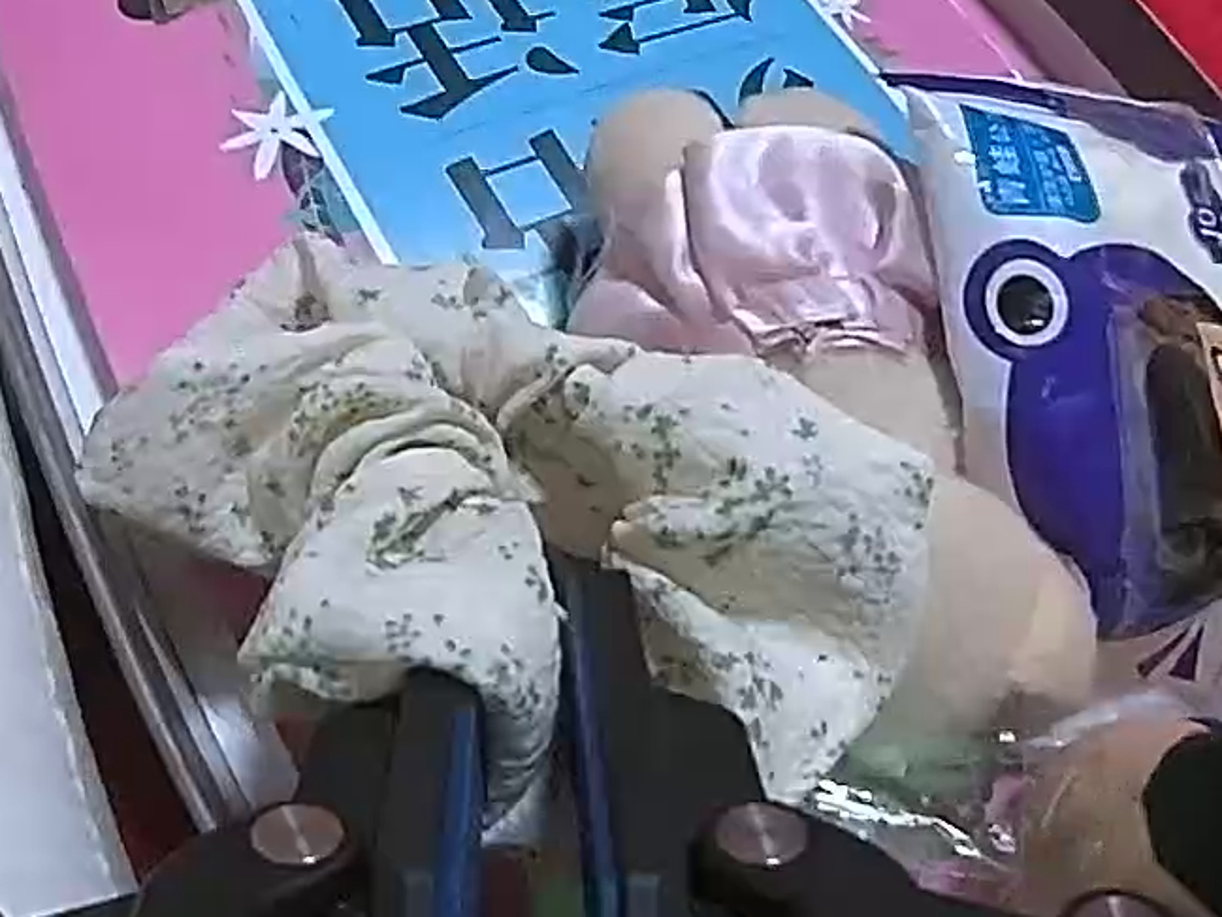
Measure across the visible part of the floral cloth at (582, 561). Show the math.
True span ≈ 9.0 cm
Endpoints: (182, 339), (868, 720)
Span in the image = √((868 − 182)² + (720 − 339)²) = 785 px
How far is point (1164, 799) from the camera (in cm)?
10.0
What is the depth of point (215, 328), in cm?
13.6
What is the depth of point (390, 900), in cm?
7.5
